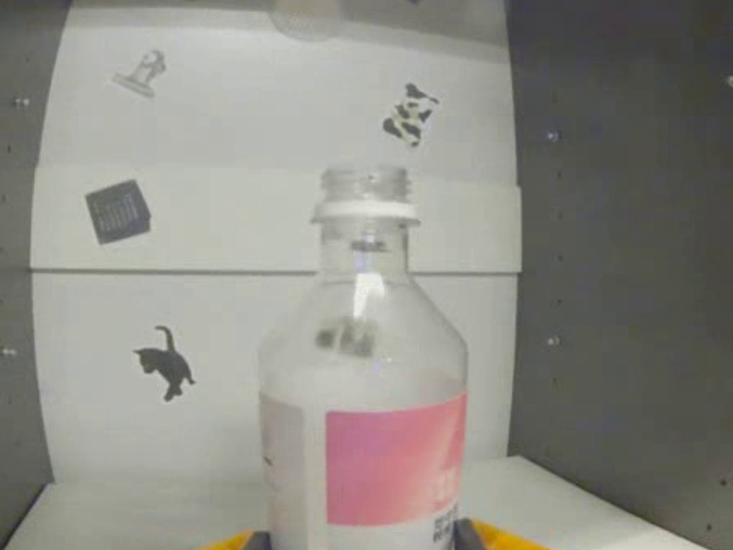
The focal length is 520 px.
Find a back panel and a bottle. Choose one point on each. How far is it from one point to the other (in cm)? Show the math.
Back panel: at (287, 99), depth ≈ 36.4 cm
Bottle: at (367, 455), depth ≈ 11.3 cm
Gap across the image ≈ 19.7 cm
Depth gap = 36.4 − 11.3 = 25.1 cm
Distance = √(gap across the image² + depth gap²) = √(19.7² + 25.1²) = 31.9 cm
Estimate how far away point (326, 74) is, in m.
0.373
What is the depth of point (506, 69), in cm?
41.6
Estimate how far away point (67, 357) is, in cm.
31.7
